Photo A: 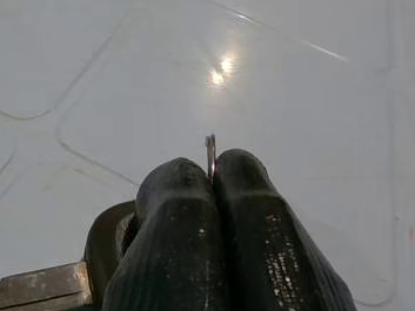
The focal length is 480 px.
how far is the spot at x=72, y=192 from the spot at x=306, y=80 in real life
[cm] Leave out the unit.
11.0
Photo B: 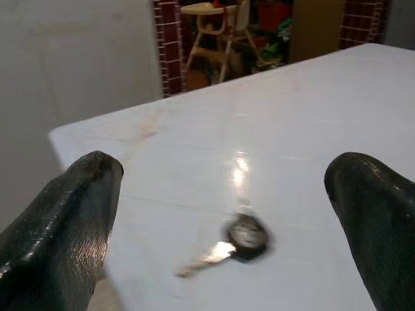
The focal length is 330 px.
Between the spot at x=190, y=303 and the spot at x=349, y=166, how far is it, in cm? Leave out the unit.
18.6
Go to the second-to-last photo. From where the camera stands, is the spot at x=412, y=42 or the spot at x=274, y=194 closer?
spot at x=274, y=194
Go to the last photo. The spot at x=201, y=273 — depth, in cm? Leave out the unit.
26.1
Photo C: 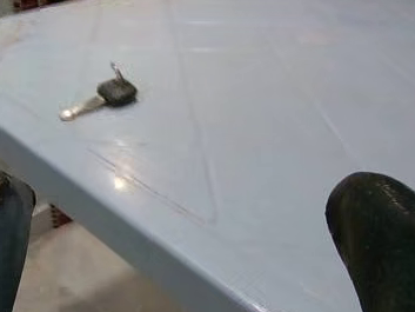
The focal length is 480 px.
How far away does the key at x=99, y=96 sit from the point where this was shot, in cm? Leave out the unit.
45.9
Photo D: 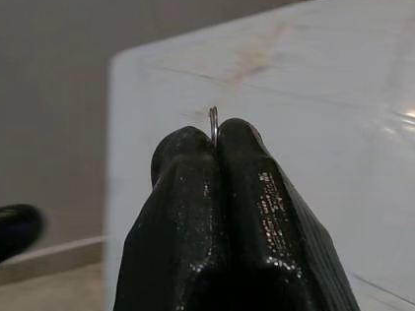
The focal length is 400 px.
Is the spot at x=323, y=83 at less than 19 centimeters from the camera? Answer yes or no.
No
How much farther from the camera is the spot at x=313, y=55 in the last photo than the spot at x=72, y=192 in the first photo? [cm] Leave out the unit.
20.5
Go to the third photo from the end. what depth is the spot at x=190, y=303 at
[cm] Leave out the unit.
23.9
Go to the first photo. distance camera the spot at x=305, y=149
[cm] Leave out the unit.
16.3
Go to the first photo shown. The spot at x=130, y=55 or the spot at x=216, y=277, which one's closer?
spot at x=216, y=277
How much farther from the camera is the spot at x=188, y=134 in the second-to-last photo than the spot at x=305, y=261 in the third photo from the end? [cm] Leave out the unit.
14.5
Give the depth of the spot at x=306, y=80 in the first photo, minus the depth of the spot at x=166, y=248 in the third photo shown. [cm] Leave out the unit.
-9.3
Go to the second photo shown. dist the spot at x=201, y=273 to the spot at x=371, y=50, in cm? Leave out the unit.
87.2
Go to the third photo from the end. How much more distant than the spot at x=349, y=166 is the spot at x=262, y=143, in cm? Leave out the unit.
34.5
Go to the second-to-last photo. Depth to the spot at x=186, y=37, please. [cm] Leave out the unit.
64.0
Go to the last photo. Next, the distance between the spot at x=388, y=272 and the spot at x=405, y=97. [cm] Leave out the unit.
14.0
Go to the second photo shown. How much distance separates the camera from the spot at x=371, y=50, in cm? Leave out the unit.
90.3
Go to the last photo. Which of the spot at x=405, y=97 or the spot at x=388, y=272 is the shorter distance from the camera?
spot at x=388, y=272
